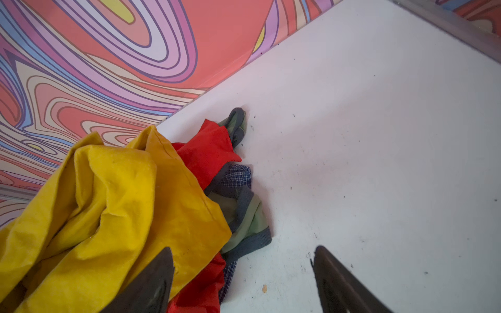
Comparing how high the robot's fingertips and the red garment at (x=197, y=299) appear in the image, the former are higher.
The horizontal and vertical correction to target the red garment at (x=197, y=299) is 4cm left and 12cm down.
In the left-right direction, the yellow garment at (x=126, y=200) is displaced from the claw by 10cm left.
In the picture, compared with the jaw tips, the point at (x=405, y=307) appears lower.
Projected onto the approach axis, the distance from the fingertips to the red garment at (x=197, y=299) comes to 4cm.
